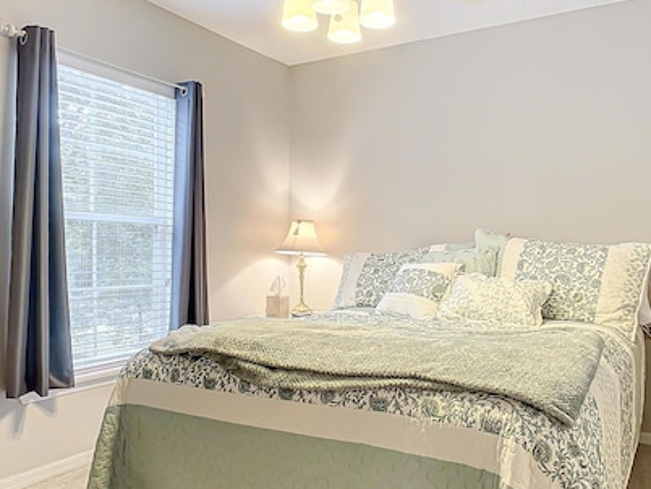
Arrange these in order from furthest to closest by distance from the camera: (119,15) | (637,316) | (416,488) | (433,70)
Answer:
(433,70), (119,15), (637,316), (416,488)

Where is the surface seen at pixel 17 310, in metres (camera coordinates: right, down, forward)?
(-1.27, 0.27, 2.54)

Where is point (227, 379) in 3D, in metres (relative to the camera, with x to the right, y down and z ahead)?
(-0.29, 0.41, 1.81)

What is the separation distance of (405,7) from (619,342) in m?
2.08

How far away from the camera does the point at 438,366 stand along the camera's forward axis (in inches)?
60.0

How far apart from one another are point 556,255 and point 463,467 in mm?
1767

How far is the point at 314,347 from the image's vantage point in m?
1.78

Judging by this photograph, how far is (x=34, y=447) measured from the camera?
2.74m

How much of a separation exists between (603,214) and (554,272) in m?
0.64

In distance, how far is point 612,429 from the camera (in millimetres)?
1760

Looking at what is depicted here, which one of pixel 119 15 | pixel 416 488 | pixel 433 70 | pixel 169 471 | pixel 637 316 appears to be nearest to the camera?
pixel 416 488

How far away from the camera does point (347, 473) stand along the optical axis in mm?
1541

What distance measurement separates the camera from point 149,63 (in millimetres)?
3320

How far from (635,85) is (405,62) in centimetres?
141

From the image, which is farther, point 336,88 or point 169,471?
point 336,88

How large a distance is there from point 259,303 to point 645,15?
287 cm

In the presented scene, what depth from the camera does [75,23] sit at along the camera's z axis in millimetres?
2930

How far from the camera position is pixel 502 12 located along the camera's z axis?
332cm

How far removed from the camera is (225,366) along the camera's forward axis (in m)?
1.83

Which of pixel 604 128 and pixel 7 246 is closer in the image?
pixel 7 246

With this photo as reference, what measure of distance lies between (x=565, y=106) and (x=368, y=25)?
68.6 inches

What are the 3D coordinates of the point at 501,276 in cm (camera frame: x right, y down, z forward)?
(89, 16, 296)
